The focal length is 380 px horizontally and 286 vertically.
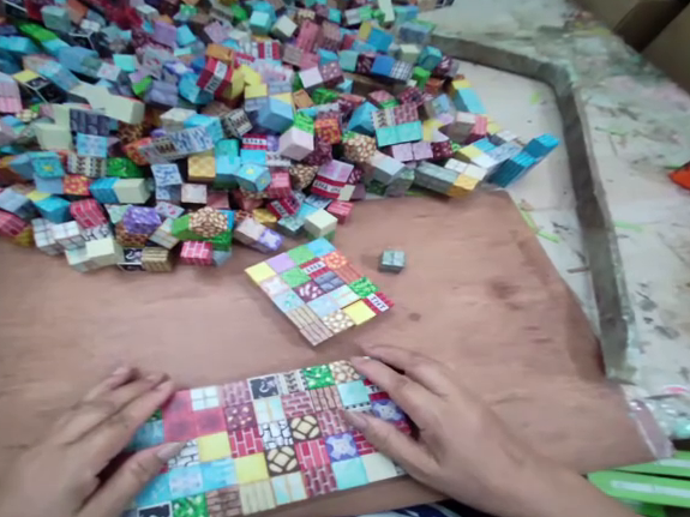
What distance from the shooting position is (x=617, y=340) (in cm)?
32.5

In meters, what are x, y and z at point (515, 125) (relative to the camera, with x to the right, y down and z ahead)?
(0.212, -0.220, 0.529)

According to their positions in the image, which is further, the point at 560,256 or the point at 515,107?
the point at 515,107

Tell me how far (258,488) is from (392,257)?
0.802ft

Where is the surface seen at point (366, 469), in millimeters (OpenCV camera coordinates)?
(14, 183, 238)

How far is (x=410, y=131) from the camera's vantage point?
36.5 cm

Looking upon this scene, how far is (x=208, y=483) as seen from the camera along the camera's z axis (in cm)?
21.7

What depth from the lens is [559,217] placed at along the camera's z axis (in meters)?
0.437

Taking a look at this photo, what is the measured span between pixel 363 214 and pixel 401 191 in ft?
0.166

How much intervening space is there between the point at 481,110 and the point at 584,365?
39.5 cm

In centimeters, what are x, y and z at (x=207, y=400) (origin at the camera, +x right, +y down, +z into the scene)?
(-9.6, 13.0, 24.5)

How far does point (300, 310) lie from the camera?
0.976ft

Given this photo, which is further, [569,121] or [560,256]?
[569,121]

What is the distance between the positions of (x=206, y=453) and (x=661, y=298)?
436mm

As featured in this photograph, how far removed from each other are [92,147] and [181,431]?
290 mm

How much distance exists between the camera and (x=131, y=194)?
30.6cm

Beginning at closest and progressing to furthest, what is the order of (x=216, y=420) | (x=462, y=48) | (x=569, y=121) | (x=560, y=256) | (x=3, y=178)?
(x=216, y=420)
(x=3, y=178)
(x=560, y=256)
(x=569, y=121)
(x=462, y=48)

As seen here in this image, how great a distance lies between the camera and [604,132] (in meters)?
0.541

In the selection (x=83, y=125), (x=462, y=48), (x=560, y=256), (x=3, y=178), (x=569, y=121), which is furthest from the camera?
(x=462, y=48)

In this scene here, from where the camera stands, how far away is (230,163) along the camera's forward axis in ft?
0.998

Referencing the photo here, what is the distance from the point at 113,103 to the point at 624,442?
0.521m

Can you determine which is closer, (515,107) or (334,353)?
(334,353)

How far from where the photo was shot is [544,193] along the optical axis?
455 mm
